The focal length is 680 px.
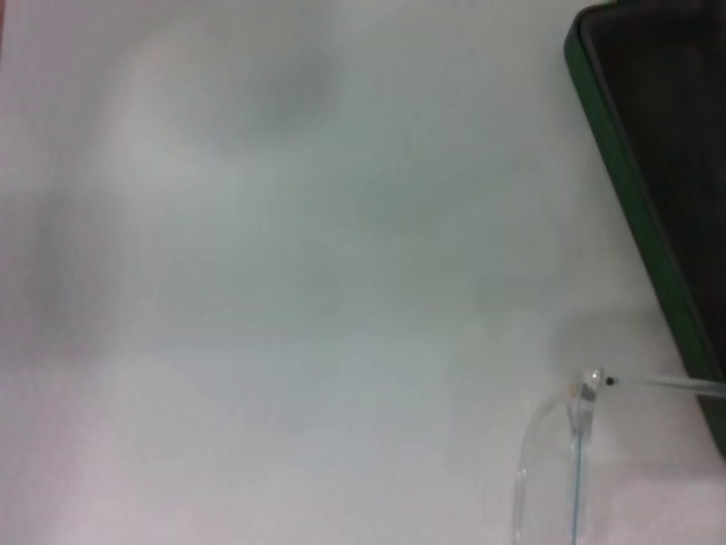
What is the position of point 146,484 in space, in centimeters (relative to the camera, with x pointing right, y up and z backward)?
(-7.2, -6.7, -22.2)

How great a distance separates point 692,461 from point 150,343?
0.593 ft

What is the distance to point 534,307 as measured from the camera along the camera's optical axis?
0.237 m

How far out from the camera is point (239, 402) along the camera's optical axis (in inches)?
9.00

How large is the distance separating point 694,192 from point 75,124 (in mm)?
216

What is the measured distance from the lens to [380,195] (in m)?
0.245

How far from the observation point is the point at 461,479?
223 millimetres

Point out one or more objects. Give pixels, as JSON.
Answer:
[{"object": "glasses", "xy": [584, 392]}]

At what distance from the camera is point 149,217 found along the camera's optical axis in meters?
0.243

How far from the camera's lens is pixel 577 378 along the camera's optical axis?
0.754 ft

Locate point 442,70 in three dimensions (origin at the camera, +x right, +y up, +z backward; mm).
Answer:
(27, 75, -255)

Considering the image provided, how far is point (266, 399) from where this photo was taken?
0.229 meters

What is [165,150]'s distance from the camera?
24.9cm

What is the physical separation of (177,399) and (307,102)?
0.376 ft

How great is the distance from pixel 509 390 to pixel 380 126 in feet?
0.341
